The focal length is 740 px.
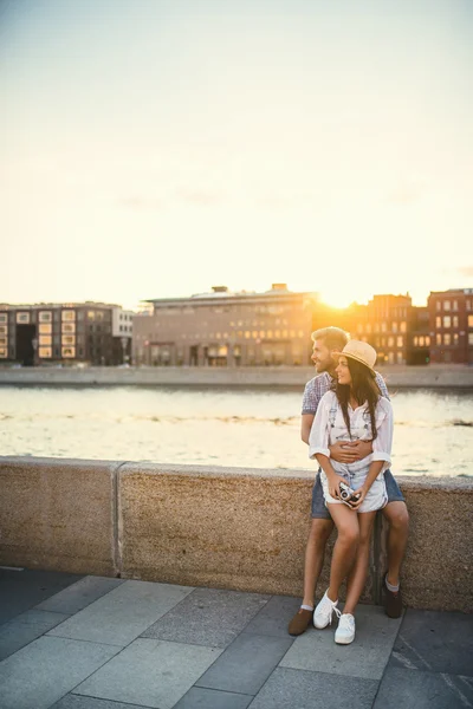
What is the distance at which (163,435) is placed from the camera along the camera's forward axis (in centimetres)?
2988

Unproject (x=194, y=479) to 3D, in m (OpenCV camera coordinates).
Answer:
(-0.28, 0.85, 4.98)

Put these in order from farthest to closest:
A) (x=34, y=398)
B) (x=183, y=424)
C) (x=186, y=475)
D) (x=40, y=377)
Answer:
(x=40, y=377) > (x=34, y=398) > (x=183, y=424) > (x=186, y=475)

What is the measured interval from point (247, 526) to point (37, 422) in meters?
31.7

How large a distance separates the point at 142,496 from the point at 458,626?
2203 millimetres

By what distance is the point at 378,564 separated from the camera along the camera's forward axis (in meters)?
4.57

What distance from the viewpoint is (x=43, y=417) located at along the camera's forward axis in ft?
124

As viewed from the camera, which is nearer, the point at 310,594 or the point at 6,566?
the point at 310,594

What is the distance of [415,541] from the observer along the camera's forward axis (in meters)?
4.56

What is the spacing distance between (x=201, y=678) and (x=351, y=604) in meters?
1.04

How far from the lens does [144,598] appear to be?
469 cm

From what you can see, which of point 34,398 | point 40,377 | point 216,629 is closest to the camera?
point 216,629

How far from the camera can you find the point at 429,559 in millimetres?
4531

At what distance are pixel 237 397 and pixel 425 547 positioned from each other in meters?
49.8

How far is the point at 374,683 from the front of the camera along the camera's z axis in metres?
3.46

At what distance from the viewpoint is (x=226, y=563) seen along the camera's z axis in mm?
4902

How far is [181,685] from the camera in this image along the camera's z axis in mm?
3445

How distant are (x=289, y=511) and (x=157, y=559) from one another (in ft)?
3.30

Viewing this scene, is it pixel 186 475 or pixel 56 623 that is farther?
pixel 186 475

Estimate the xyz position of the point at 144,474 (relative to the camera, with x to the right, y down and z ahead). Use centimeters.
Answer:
(-64, 83, 510)

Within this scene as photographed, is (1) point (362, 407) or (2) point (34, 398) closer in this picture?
(1) point (362, 407)

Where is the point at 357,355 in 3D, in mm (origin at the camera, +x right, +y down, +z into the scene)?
(716, 3, 4344)

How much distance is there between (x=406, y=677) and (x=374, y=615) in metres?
0.90
